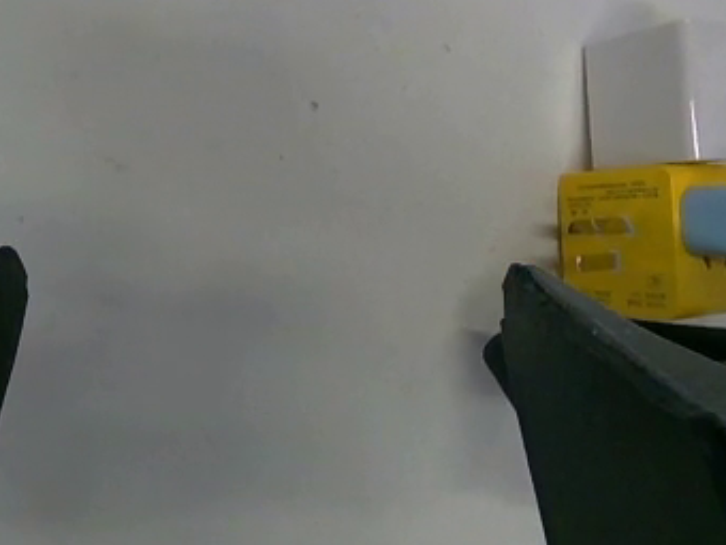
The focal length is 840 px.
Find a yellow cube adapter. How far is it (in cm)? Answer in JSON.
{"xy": [626, 257], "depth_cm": 33.5}
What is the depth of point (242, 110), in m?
0.298
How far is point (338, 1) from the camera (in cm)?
31.1
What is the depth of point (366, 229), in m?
0.325
